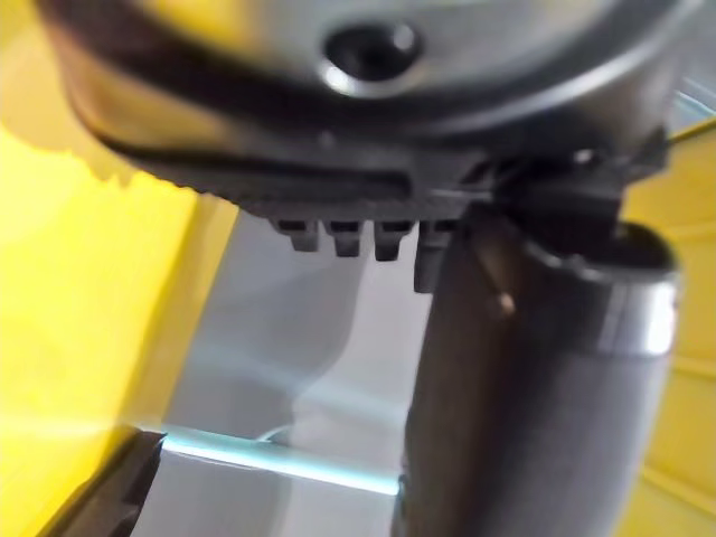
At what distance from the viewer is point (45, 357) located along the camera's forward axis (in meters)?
0.106

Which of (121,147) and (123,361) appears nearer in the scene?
(121,147)

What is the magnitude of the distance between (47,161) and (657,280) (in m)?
0.117

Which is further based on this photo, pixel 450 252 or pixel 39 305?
pixel 39 305

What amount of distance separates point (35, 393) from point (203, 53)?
0.123 m

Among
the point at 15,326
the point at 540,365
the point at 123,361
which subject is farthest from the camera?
the point at 123,361

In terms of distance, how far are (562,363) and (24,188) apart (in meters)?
0.111

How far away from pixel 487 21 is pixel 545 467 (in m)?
0.059

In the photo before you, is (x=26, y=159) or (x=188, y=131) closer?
(x=188, y=131)

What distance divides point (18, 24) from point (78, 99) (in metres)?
0.044

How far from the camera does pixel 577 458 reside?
4.6cm

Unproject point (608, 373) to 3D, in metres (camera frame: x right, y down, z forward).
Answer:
(0.030, 0.011, 0.043)

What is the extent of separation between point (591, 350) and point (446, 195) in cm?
3.3

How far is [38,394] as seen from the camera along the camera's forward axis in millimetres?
106

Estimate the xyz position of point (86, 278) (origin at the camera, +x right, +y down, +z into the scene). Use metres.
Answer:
(-0.089, -0.003, 0.104)

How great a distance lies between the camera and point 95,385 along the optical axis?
12.7cm

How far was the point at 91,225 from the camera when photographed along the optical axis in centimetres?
9.6

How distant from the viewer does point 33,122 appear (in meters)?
0.069

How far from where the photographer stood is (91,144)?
0.272 feet

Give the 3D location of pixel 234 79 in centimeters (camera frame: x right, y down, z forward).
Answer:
(-1.9, -2.8, 4.5)

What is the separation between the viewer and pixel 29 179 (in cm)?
7.3

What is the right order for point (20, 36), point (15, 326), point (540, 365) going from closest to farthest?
point (540, 365) → point (20, 36) → point (15, 326)

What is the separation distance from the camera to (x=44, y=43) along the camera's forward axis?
68 millimetres
